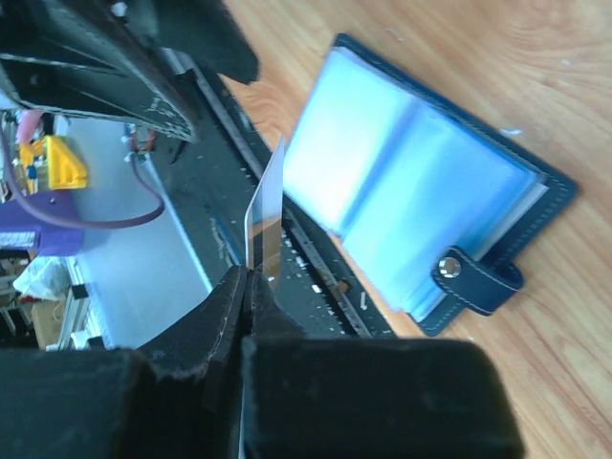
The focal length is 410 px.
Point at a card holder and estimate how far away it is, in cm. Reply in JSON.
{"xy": [435, 196], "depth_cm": 20.1}
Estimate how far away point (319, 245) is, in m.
0.310
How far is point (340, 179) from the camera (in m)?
0.248
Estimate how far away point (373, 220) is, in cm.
23.1
